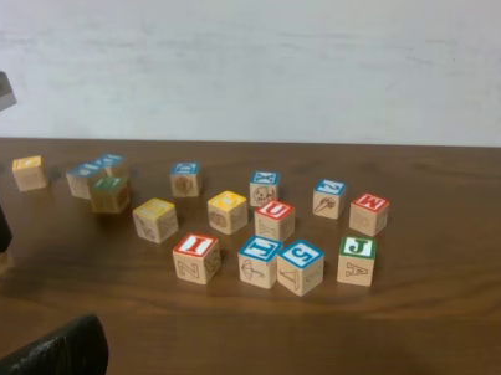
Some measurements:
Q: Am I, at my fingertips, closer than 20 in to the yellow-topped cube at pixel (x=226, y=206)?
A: Yes.
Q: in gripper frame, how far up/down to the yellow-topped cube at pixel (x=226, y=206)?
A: 3.9 in down.
